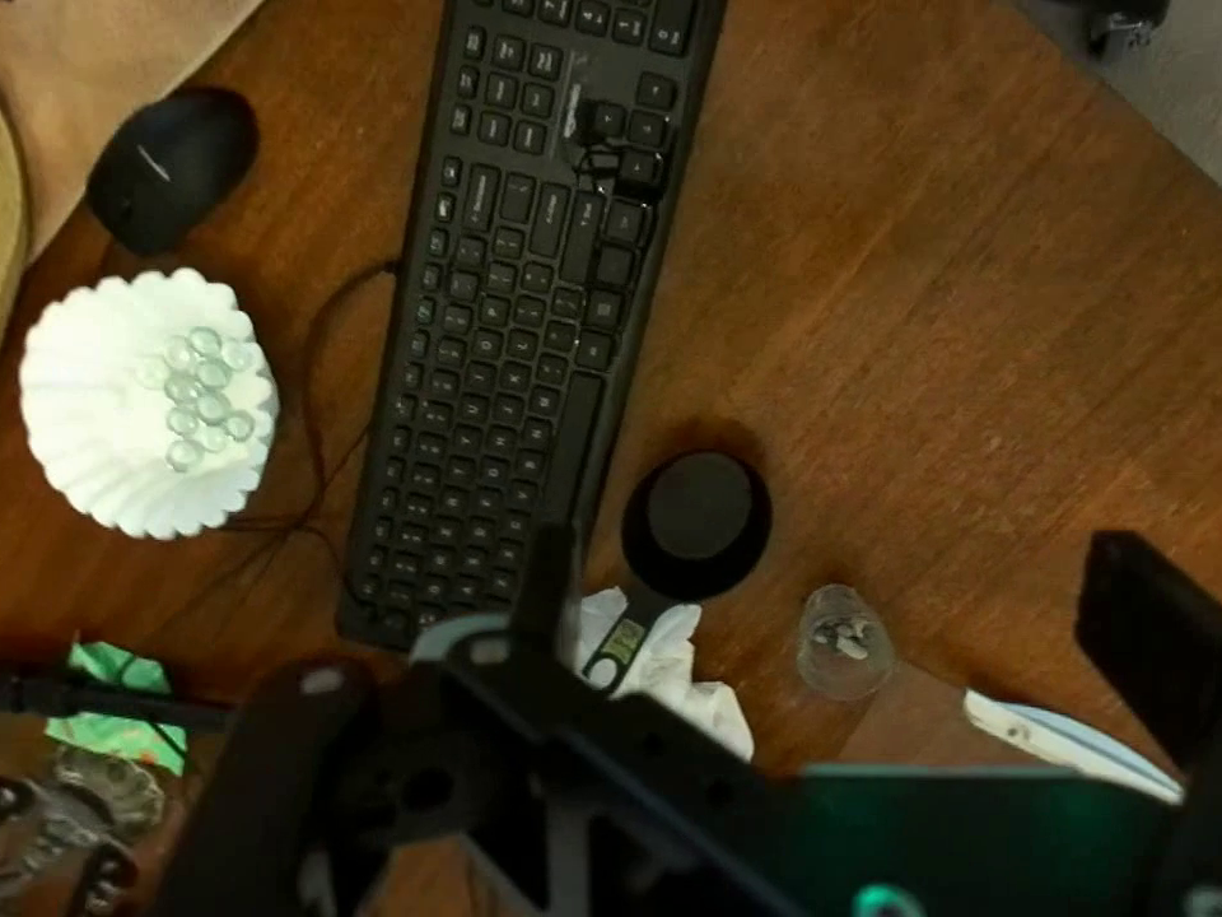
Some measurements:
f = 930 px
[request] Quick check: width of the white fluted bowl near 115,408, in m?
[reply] 0.141
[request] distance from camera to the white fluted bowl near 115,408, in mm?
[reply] 552
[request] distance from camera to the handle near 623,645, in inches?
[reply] 21.0
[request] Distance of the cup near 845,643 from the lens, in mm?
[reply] 523
